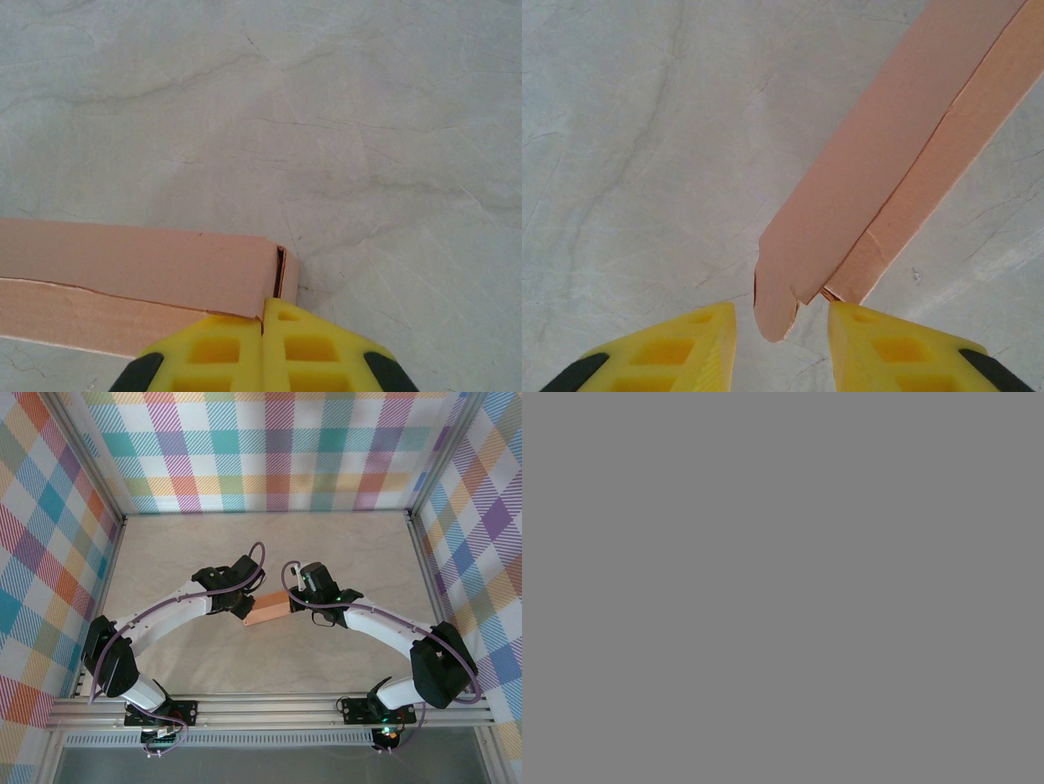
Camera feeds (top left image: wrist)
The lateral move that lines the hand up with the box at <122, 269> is 0.043 m left.
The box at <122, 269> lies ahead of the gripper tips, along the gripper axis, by 0.010 m.
